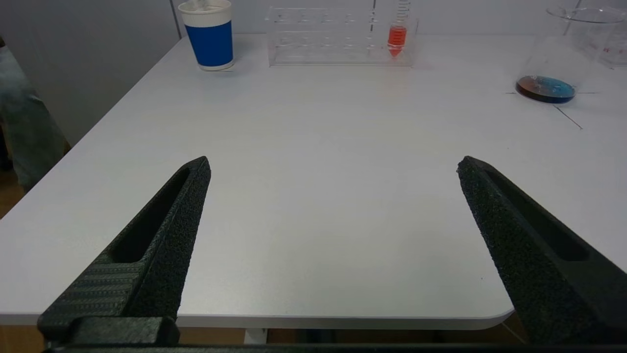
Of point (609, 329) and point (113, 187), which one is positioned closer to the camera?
point (609, 329)

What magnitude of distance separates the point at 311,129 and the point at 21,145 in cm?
119.3

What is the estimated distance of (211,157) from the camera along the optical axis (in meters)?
0.34

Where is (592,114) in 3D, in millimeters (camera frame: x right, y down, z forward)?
(359, -75, 398)

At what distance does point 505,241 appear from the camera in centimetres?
9.1

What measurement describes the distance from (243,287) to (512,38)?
71.0 cm

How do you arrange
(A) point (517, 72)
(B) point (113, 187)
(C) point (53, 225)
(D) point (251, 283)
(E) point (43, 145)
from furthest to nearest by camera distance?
(E) point (43, 145) → (A) point (517, 72) → (B) point (113, 187) → (C) point (53, 225) → (D) point (251, 283)

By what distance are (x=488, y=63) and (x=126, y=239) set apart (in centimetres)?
60.6

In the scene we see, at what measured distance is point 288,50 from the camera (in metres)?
0.53

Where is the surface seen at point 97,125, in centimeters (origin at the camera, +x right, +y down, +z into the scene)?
(-26.8, -6.1, 39.4)

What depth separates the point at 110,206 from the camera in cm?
28.8

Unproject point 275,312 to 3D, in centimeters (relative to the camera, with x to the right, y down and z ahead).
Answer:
(-2.4, 9.2, 21.1)

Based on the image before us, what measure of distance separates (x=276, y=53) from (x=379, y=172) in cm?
31.9

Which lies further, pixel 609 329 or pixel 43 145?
pixel 43 145

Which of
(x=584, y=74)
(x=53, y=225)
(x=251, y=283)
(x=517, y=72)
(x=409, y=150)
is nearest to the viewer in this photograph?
(x=251, y=283)

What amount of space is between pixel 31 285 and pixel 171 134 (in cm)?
19.9

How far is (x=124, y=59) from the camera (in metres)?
0.76

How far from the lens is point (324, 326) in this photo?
0.692 feet

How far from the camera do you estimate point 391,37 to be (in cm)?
50.6

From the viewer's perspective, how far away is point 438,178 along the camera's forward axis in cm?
31.4

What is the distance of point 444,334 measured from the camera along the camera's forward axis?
22.0 cm

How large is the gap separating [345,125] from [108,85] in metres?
0.72

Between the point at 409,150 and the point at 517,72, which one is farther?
the point at 517,72
